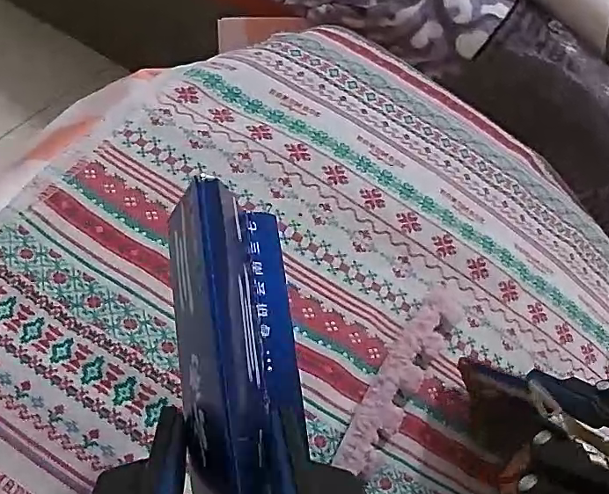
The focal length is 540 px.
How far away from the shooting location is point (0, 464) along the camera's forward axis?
0.627 ft

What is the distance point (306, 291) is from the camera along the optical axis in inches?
11.97

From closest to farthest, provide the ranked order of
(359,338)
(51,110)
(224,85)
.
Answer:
(359,338)
(224,85)
(51,110)

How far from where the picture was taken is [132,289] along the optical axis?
263 mm

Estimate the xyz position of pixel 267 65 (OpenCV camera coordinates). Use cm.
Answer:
(-2.5, -14.2, 40.6)

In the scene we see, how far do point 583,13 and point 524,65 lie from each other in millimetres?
121

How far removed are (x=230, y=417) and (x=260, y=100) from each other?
31.3 centimetres

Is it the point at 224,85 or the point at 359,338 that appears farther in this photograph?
the point at 224,85

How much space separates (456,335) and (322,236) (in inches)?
4.10

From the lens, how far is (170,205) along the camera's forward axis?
301 millimetres

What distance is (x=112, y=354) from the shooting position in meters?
0.24

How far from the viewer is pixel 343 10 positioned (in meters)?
0.50

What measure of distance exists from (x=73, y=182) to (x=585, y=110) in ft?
1.52

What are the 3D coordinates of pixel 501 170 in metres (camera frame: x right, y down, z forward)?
(0.170, -0.067, 0.444)

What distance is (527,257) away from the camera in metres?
0.39

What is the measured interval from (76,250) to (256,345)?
0.19 metres

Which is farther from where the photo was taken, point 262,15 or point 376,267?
point 262,15

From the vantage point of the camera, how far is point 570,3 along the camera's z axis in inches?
19.57

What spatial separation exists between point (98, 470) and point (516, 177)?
39.7 cm

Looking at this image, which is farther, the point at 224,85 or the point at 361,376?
the point at 224,85

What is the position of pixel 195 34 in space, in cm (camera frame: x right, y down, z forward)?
(-12.5, -26.1, 61.7)

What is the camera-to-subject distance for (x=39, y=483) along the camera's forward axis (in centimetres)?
19.4

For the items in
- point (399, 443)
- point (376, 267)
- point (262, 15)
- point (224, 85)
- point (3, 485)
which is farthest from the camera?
point (262, 15)
